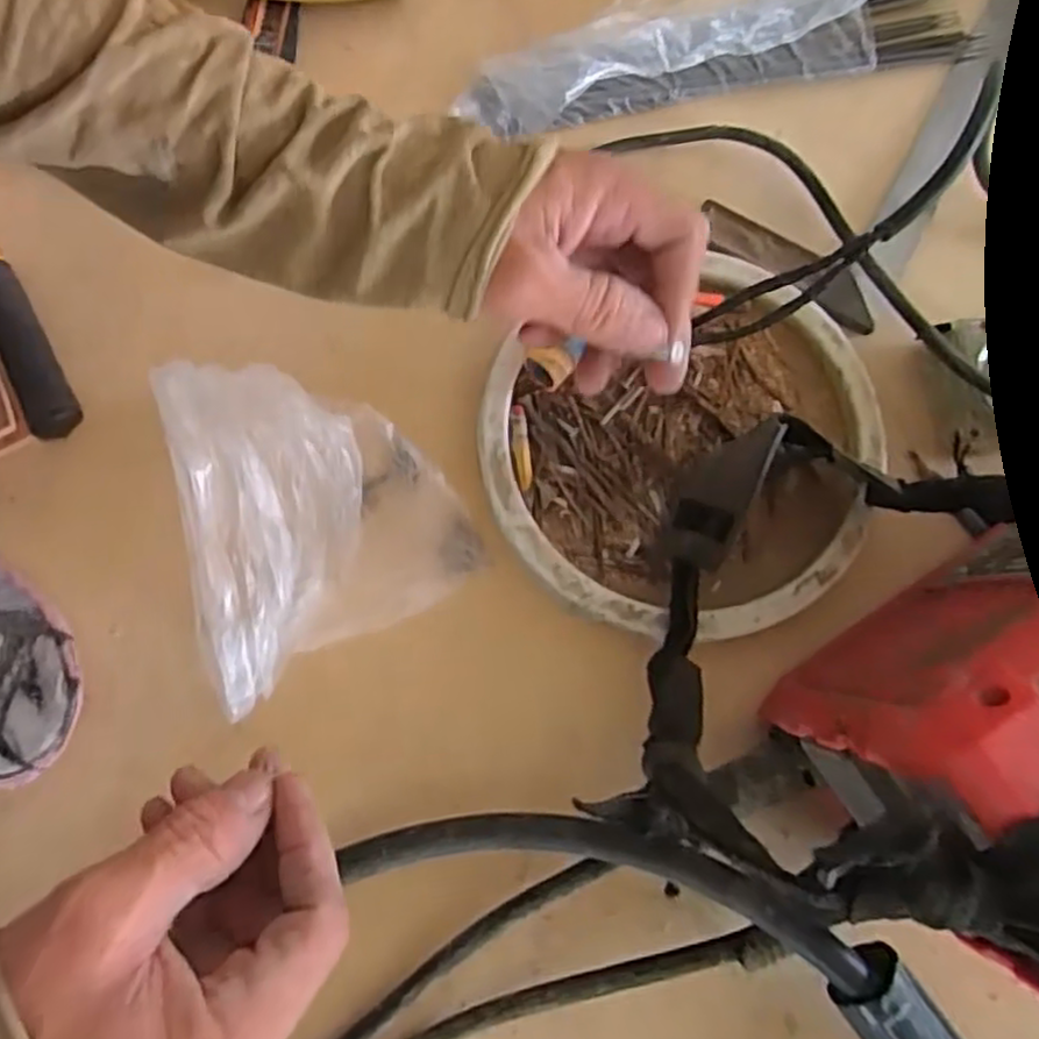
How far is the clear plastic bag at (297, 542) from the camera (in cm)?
36.8
